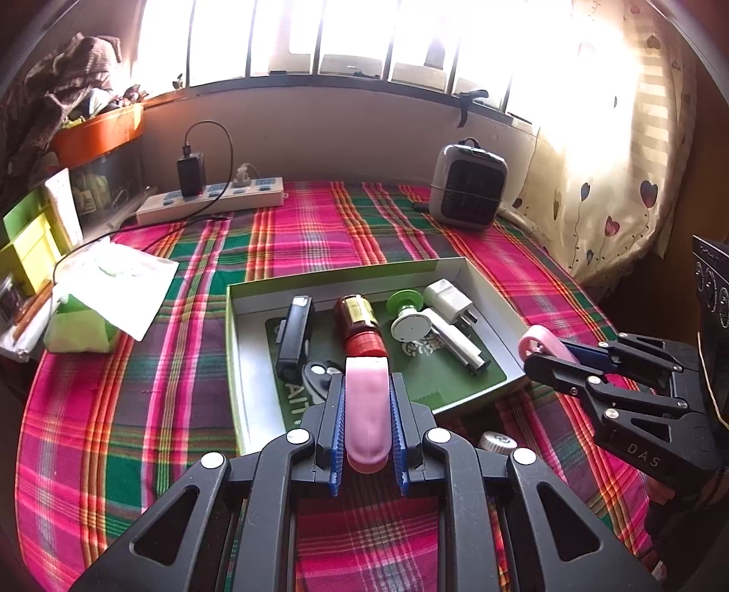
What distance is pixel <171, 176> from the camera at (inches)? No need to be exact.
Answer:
Approximately 18 in.
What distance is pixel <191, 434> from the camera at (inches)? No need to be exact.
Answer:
Approximately 6 in.
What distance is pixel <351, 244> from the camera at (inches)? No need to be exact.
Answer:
Approximately 14 in.
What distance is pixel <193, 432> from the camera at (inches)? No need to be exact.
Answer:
Approximately 6 in.
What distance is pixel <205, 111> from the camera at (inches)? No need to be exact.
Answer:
Approximately 16 in.
